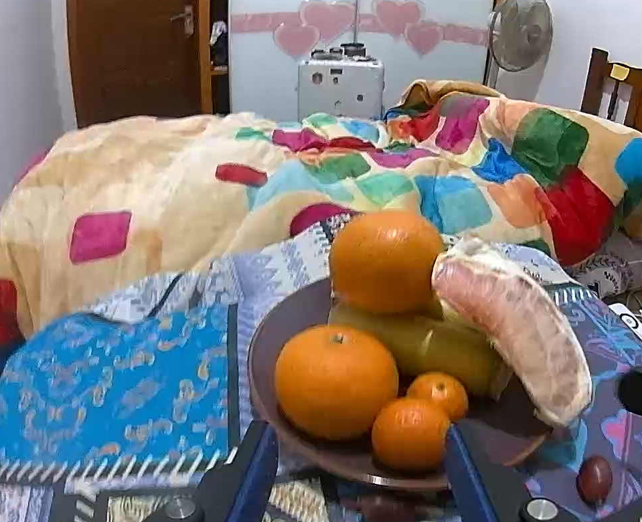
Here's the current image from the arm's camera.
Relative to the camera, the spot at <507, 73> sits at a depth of 1.785 m.
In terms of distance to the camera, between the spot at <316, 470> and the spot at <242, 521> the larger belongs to the spot at <316, 470>.
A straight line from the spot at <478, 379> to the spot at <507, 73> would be 2.067 m long.
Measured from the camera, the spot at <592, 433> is 0.193 m away.
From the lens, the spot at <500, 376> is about 0.201 m away.
